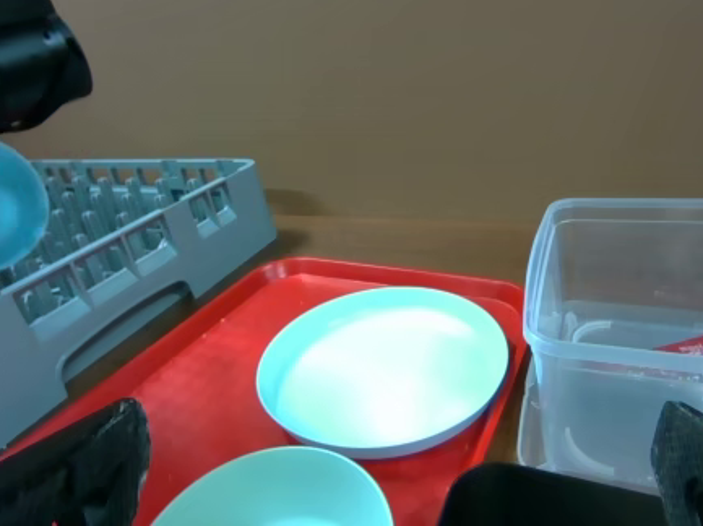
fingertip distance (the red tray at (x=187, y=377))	37.8 cm
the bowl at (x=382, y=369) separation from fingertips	31.2 cm
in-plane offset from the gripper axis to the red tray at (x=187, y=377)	left: 17.3 cm; down: 21.0 cm
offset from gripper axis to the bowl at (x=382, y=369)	left: 1.6 cm; down: 18.9 cm
